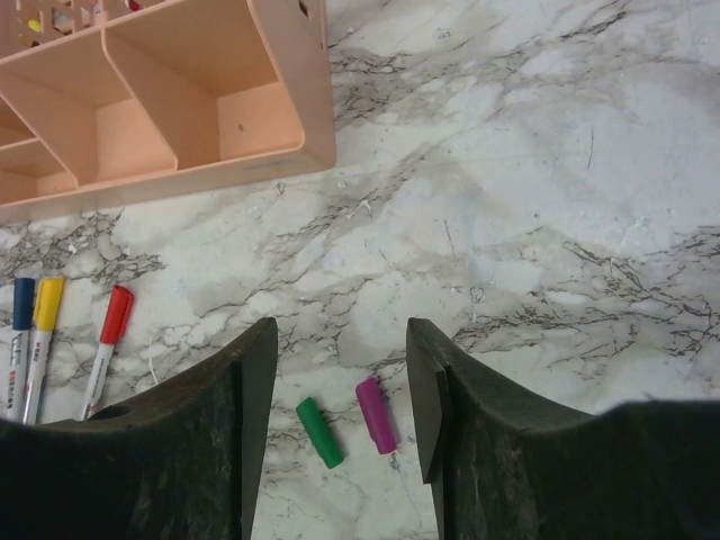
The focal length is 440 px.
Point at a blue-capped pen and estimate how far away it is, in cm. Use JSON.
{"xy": [24, 284], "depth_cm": 34.2}
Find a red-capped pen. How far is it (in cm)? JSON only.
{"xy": [120, 300], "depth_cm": 30.9}
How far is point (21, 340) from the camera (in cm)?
34.3
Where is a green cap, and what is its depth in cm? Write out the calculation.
Location: (311, 416)
Edge pixels: (303, 401), (336, 465)
Span in the image = √((336 − 303)² + (465 − 401)²) = 72 px
Physical span ≈ 4.1 cm
Distance = focal length × physical span / span in the image = 440 × 4.1 / 72 = 25.1 cm
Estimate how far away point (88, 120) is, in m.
0.290
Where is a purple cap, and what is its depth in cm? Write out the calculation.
Location: (371, 399)
Edge pixels: (365, 381), (388, 453)
Span in the image = √((388 − 365)² + (453 − 381)²) = 76 px
Physical span ≈ 4.1 cm
Distance = focal length × physical span / span in the image = 440 × 4.1 / 76 = 23.7 cm
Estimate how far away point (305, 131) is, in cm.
22.7
